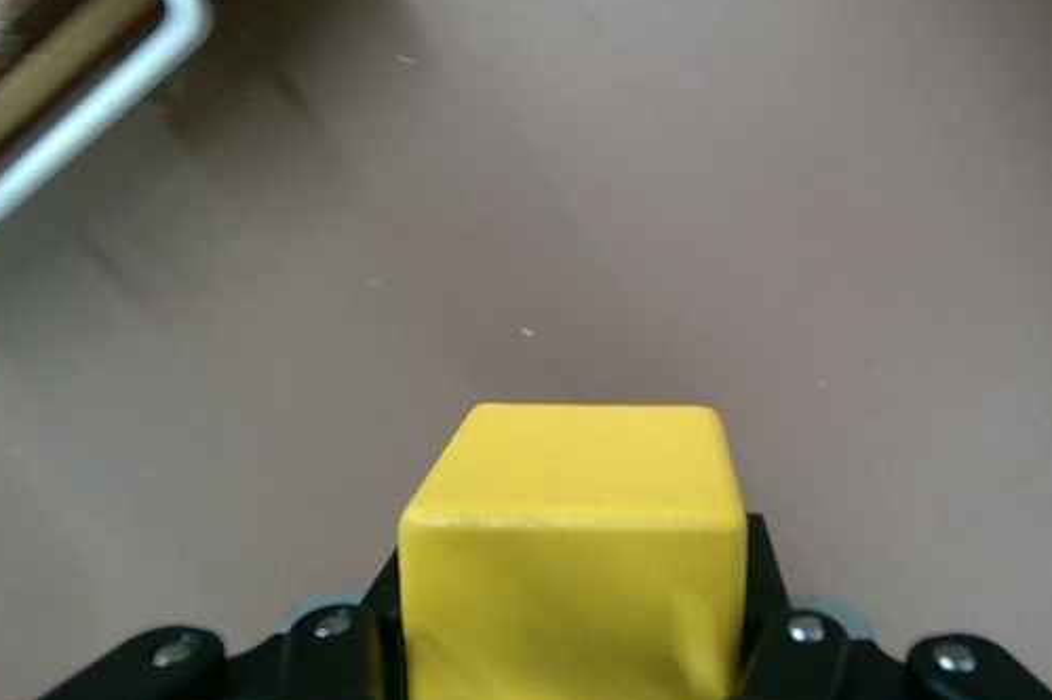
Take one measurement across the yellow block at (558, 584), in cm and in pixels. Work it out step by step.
True span ≈ 4.9 cm
Opposite edges: (401, 584), (743, 584)
Apparent span = 743 − 401 = 342 px
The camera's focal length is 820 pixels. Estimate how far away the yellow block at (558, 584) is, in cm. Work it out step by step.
Depth = focal length × true span / apparent span = 820 × 4.9 / 342 = 11.7 cm
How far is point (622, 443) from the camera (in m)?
0.150
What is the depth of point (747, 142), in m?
0.508
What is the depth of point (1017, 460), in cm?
52.0
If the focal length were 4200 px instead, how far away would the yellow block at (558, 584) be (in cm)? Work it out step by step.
Depth = focal length × true span / apparent span = 4200 × 4.9 / 342 = 60.2 cm
